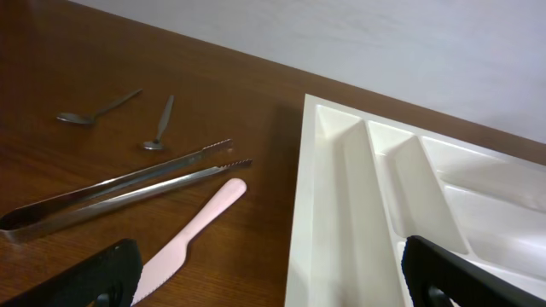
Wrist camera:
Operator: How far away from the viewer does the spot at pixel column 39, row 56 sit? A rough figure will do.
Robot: It's 40 cm away.
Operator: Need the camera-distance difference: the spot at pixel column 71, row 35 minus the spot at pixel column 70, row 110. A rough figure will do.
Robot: Estimated 13 cm.
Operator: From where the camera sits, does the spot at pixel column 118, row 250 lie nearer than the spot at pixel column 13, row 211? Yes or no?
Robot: yes
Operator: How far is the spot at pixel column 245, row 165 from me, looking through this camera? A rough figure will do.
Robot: I'd say 34 cm.
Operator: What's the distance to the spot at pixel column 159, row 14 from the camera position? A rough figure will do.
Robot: Somewhere near 56 cm.
